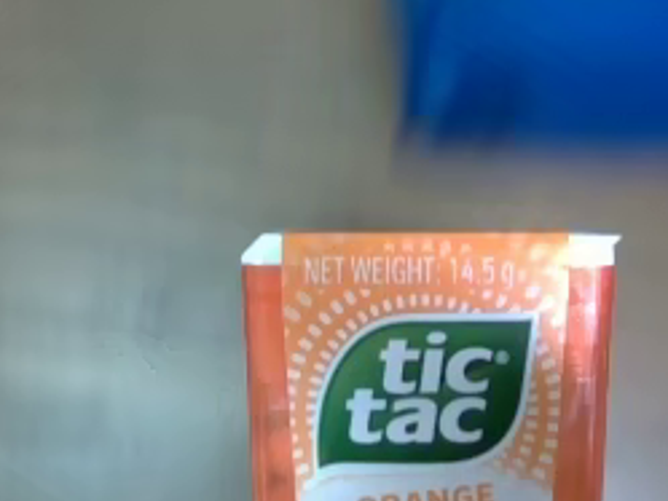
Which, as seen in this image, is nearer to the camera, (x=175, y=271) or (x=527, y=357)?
(x=527, y=357)

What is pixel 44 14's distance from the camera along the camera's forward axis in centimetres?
20.1

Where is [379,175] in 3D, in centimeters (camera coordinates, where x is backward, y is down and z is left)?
(-19.7, -1.7, -1.1)

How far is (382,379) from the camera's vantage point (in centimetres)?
8.5

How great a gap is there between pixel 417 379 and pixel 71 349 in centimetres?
12.6

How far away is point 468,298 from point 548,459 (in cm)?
1.8

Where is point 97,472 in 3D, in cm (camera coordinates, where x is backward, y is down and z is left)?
(-19.0, 4.8, 5.0)

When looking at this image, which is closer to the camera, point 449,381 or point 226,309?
point 449,381

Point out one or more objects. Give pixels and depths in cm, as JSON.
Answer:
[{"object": "upright orange candy box", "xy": [422, 486], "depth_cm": 8.4}]

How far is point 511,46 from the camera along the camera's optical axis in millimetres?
194

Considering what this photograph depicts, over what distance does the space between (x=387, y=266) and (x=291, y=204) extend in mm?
113

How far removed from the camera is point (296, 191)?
197mm

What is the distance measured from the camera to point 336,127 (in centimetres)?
19.8

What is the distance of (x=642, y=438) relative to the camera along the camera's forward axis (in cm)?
19.1

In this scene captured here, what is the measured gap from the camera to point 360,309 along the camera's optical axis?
8.5 centimetres

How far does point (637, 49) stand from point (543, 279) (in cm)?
12.8

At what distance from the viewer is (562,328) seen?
85mm

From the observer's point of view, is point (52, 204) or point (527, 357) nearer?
point (527, 357)
